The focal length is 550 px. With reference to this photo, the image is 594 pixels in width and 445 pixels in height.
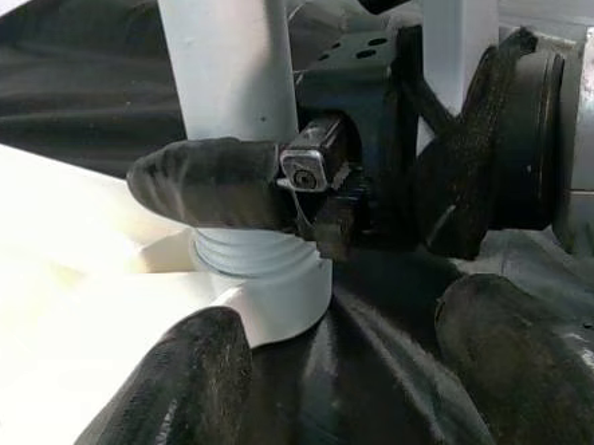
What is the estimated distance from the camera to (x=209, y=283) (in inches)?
7.14

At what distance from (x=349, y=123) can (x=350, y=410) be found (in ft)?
0.289

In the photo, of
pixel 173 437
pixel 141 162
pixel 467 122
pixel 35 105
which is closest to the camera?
pixel 173 437

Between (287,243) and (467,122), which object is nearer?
(467,122)

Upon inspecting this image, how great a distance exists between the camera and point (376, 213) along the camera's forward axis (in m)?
0.136

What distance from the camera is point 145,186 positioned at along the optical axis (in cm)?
16.4

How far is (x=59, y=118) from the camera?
331 millimetres

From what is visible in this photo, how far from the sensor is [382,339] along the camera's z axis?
18.6cm

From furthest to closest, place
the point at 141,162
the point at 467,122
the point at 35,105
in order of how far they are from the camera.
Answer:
1. the point at 35,105
2. the point at 141,162
3. the point at 467,122

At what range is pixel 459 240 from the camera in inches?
4.99

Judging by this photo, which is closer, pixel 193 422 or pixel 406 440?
pixel 193 422

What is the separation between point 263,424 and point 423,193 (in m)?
0.088

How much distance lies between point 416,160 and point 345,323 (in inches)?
3.37

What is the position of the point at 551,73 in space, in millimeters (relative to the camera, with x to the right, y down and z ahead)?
(57, -34, 123)

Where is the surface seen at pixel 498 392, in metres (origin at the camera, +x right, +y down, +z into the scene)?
(0.030, 0.025, 0.079)

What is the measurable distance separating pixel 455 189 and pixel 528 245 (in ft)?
0.376

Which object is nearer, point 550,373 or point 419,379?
point 550,373

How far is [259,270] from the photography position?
0.570 feet

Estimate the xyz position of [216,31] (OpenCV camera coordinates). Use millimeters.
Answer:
(-21, -50, 145)

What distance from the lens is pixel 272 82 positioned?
154 mm

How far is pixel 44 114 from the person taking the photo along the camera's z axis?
1.108ft

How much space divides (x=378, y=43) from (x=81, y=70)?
0.301 meters
